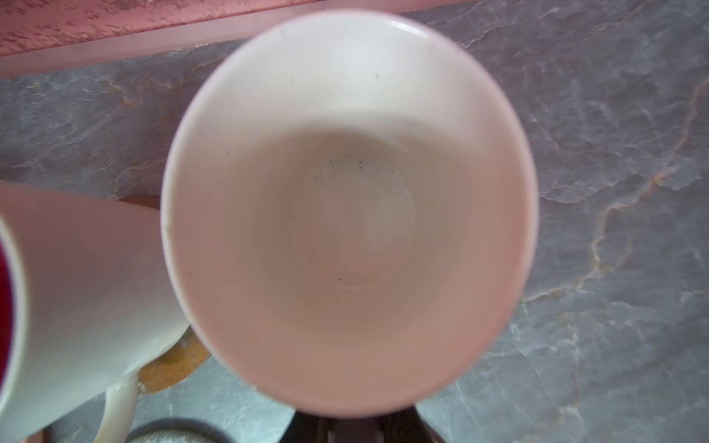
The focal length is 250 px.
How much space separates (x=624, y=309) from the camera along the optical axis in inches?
5.87

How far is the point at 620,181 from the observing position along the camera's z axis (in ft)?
0.510

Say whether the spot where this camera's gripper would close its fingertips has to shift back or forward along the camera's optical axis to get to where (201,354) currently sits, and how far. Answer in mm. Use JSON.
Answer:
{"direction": "forward", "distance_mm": 50}

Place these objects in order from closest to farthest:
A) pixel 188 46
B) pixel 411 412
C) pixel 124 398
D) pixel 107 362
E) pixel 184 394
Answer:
pixel 411 412 → pixel 107 362 → pixel 124 398 → pixel 184 394 → pixel 188 46

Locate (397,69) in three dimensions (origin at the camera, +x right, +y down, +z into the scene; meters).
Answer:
(0.012, -0.034, 0.063)

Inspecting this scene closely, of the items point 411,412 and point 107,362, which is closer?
point 411,412

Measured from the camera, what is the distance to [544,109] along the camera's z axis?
0.161 metres

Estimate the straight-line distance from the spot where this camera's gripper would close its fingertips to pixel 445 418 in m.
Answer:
0.099

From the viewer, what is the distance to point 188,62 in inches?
6.72

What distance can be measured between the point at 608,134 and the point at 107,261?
268mm

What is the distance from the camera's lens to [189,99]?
0.169 meters

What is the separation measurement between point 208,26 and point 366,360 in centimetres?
22.5

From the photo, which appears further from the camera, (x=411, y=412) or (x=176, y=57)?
(x=176, y=57)

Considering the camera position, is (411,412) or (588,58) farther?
(588,58)

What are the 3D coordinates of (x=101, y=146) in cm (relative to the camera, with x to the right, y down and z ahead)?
(-16.7, -4.3, 16.8)

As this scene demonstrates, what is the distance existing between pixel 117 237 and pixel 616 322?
10.25 inches

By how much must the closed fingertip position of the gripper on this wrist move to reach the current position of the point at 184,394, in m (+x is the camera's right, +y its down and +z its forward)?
(-0.100, 0.052, 0.058)

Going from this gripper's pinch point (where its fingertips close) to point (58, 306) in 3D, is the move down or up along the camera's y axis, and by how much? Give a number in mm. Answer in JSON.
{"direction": "up", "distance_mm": 26}

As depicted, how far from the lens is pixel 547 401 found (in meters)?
0.146

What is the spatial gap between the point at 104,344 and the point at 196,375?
0.083 meters

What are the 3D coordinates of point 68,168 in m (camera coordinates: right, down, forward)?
(-0.189, -0.029, 0.167)

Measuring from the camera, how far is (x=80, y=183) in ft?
0.544

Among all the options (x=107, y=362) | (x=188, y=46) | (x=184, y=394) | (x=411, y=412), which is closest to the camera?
(x=411, y=412)

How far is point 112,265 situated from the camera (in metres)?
0.091

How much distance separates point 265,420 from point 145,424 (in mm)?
74

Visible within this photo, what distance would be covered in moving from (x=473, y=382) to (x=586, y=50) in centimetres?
21.1

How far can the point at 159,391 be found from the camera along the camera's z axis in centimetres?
14.3
